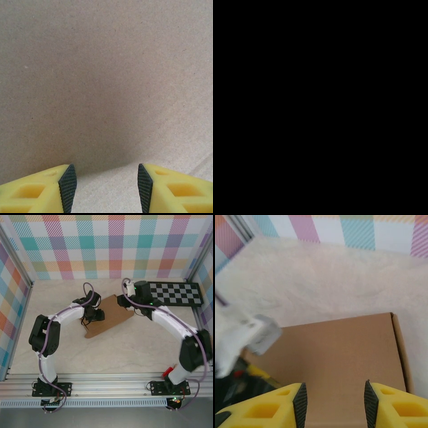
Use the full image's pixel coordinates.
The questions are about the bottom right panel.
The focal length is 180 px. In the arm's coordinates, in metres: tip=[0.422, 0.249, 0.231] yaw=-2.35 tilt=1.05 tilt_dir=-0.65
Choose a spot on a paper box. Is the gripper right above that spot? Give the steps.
Paper box: pixel (335, 345)
Going straight down, the gripper lands at: (368, 423)
Gap right in the image ≈ -0.037 m
Gap up in the image ≈ 0.110 m
Image right, in the arm's axes = (cos(yaw), sin(yaw)) = (cos(-2.35), sin(-2.35)) = (-0.703, -0.711)
Image up, in the arm's axes = (-sin(yaw), cos(yaw)) = (0.711, -0.703)
Move = gap right × image right + gap up × image up = -0.037 × (-0.703, -0.711) + 0.110 × (0.711, -0.703) = (0.104, -0.051) m
Target = tip + move = (0.422, 0.249) + (0.104, -0.051) = (0.526, 0.198) m
Distance to move = √(0.104² + (-0.051)²) = 0.116 m
Lined up (within 0.02 m)? 0.116 ≥ 0.02, so no
